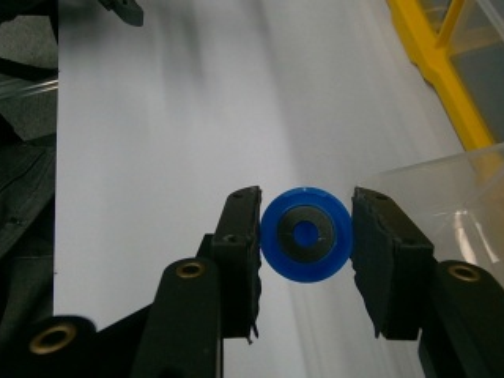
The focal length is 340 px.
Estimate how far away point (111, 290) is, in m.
0.244
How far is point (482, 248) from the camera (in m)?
0.225
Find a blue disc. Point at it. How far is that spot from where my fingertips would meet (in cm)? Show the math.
Where the fingertips would meet: at (298, 215), depth ≈ 11.2 cm
Blue disc: at (306, 222), depth ≈ 8.8 cm
Ahead = object depth - fingertip depth = 8.8 - 11.2 = -2.4 cm
Right of the fingertips ≈ 0.0 cm
Down from the fingertips ≈ 0.0 cm
Total distance = sqrt(ahead^2 + right^2 + down^2) = sqrt((-2.4)^2 + 0.0^2 + 0.0^2) = 2.4 cm
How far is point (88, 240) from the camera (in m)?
0.261
